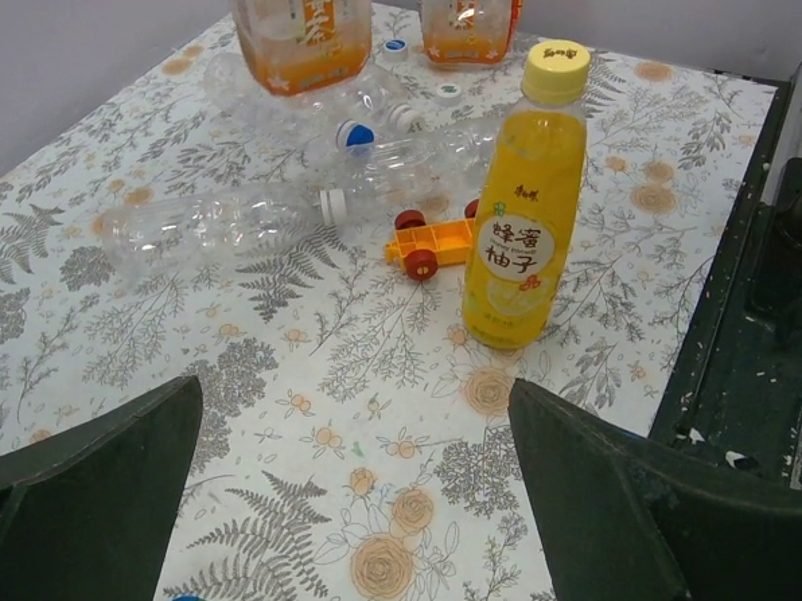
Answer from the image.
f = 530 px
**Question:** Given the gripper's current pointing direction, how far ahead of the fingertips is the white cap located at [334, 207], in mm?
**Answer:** 293 millimetres

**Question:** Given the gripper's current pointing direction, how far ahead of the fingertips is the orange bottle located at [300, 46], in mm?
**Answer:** 314 millimetres

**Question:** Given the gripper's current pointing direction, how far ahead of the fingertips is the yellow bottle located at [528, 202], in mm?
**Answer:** 162 millimetres

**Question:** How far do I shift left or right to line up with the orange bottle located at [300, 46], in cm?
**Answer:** 4.4 centimetres to the left

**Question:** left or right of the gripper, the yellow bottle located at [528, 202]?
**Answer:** right

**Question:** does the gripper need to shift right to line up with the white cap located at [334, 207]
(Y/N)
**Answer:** N

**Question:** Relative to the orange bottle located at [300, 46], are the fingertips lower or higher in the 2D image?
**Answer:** lower

